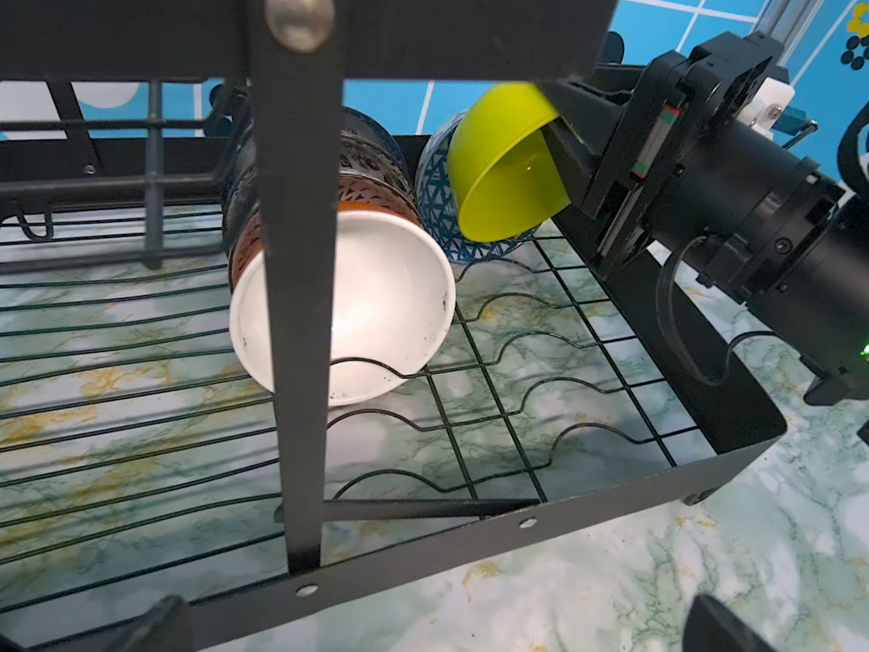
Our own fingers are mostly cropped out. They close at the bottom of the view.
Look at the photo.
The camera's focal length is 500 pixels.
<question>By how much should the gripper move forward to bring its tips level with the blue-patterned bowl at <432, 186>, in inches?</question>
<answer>11.2</answer>
